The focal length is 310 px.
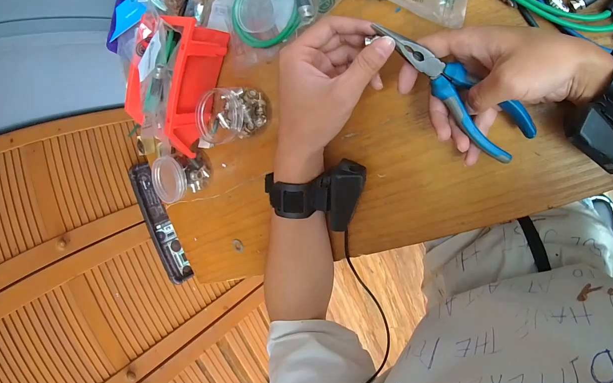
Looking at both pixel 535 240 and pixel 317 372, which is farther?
pixel 535 240

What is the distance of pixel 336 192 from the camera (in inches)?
11.41

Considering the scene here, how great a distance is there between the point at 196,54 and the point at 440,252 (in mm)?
431

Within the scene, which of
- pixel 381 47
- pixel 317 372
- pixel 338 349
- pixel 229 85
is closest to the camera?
pixel 381 47

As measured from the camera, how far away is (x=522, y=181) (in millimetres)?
236

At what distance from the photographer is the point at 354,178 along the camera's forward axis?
10.97 inches

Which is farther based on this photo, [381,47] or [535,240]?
[535,240]

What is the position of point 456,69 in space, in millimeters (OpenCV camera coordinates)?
(115, -98, 208)

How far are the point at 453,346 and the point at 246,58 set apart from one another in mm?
409

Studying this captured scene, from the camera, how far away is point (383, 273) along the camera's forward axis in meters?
1.18

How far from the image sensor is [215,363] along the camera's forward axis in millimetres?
895

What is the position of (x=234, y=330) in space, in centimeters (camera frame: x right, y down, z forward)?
(-26.7, 49.0, 99.9)

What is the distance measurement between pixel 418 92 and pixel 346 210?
13.5 cm

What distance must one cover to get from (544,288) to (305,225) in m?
0.27

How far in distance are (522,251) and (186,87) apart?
462 mm

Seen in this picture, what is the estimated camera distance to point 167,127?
341 mm

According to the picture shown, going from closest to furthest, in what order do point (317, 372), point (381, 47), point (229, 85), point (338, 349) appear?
1. point (381, 47)
2. point (317, 372)
3. point (338, 349)
4. point (229, 85)

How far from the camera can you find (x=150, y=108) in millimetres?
331

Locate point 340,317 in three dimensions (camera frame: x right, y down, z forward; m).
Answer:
(0.152, 0.580, 1.330)

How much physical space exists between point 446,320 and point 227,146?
1.175 ft

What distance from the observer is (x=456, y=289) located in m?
0.37

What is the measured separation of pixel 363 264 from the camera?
120.6cm
